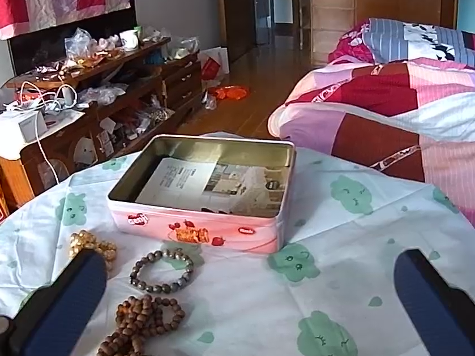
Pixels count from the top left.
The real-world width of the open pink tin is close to 8.1 inches.
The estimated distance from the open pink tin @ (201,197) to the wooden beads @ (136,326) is 8.1 inches.
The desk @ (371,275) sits 11.9 inches from the camera.
